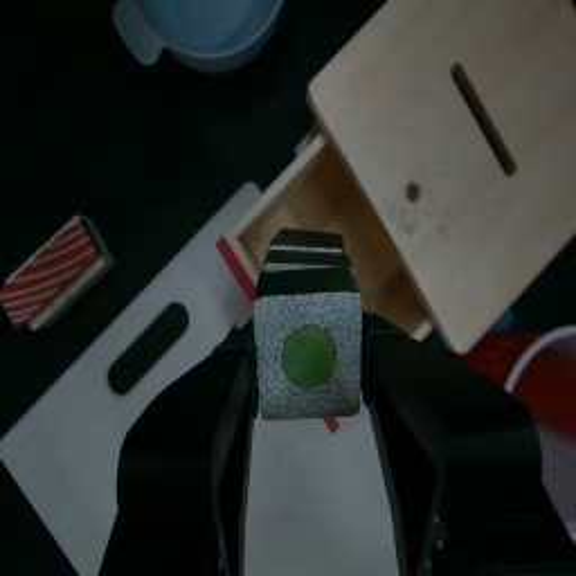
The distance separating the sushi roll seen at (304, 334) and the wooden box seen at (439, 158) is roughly 15.0 centimeters.
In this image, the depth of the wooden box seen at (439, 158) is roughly 21.5 centimeters.
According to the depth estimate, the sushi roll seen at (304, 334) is 11.5 centimeters from the camera.
